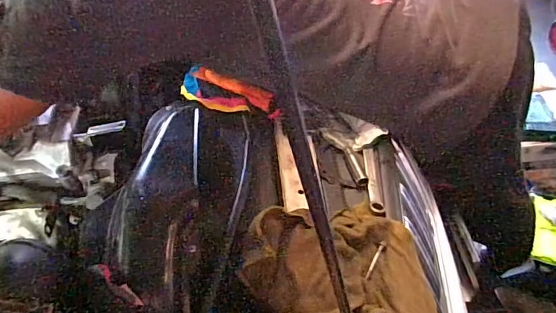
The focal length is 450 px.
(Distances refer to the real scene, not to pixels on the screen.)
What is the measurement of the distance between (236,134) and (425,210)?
1.116ft

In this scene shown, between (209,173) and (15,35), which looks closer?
(15,35)

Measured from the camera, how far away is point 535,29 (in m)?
1.93

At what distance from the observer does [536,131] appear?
1.72 metres

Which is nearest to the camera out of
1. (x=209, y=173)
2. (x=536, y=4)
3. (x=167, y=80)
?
(x=209, y=173)

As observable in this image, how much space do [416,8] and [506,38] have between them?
6.46 inches

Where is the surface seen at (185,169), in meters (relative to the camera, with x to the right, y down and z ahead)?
(-0.113, 0.016, 0.545)

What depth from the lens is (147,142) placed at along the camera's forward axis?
0.59 meters

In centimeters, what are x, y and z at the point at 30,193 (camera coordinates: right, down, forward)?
(-35.2, 5.3, 63.5)

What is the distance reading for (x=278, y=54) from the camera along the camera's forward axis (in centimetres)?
62.6

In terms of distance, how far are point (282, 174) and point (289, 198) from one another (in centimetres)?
4.3

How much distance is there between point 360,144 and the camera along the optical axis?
25.91 inches

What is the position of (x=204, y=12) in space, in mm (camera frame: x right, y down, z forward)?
(-96, -188, 586)

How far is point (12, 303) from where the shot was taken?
408mm

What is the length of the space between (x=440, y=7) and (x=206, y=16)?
32.0 cm

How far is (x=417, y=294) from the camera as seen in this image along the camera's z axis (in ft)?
1.73

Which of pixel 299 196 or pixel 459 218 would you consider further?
pixel 459 218

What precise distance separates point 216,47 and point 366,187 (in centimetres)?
28.2

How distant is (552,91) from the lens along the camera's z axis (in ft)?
6.03

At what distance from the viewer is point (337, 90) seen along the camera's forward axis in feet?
2.15

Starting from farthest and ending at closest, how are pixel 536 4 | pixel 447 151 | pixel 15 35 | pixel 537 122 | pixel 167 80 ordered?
pixel 536 4, pixel 537 122, pixel 447 151, pixel 167 80, pixel 15 35

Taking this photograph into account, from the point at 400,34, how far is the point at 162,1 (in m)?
0.31

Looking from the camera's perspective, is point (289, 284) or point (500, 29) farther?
point (500, 29)
